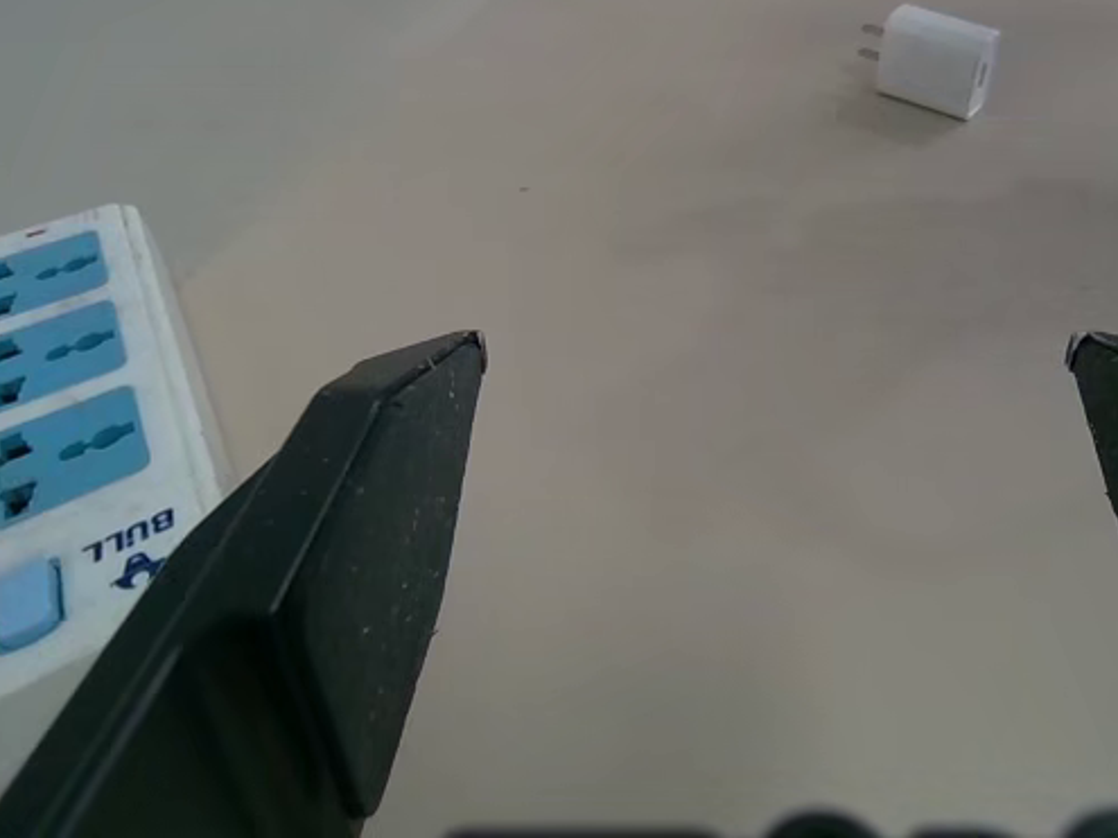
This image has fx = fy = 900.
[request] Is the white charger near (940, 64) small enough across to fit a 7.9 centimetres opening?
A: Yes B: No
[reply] A
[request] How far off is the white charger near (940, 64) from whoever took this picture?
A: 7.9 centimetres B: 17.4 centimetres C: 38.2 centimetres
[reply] C
